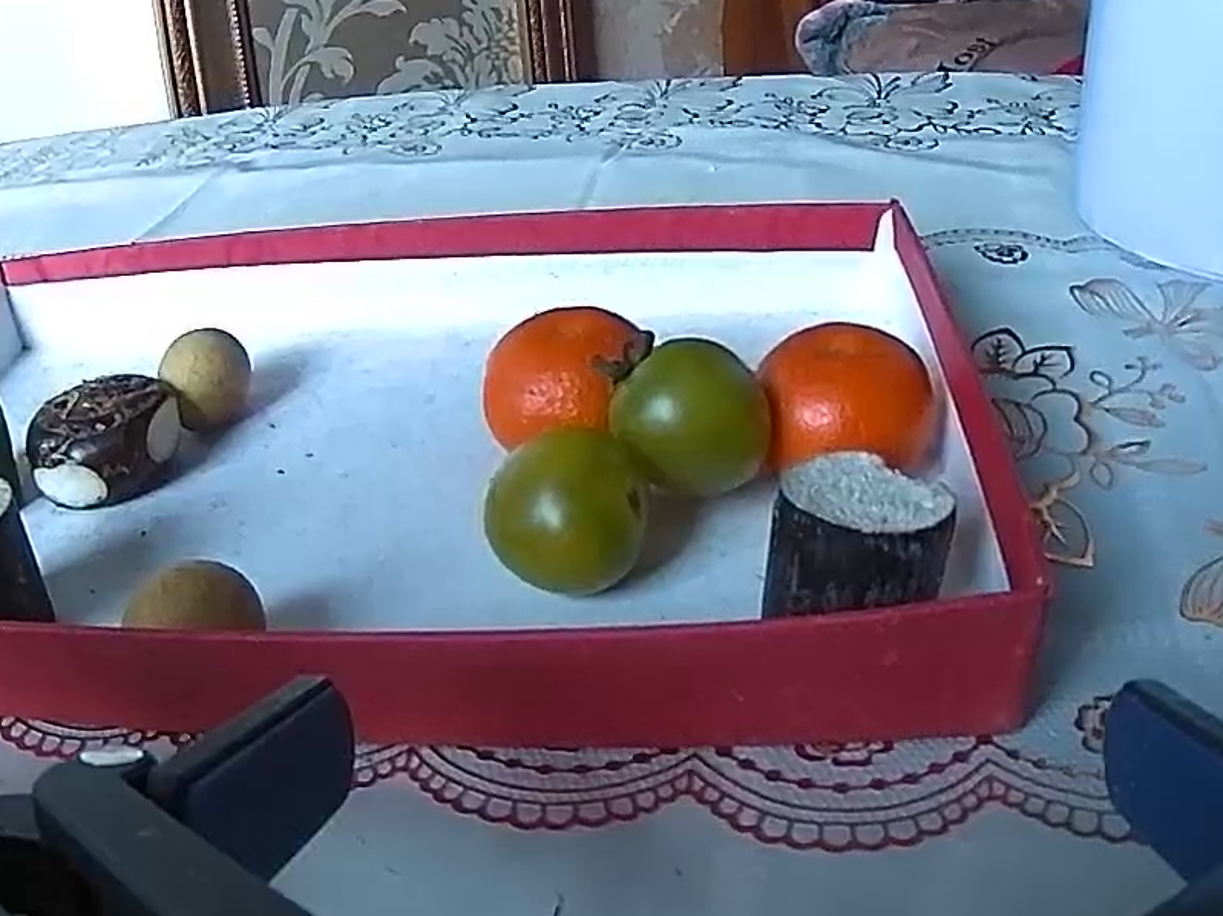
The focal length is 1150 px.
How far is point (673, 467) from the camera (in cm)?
24.0
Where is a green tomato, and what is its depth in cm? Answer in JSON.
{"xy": [570, 500], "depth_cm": 22.2}
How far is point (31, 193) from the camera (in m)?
0.541
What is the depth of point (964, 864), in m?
0.172
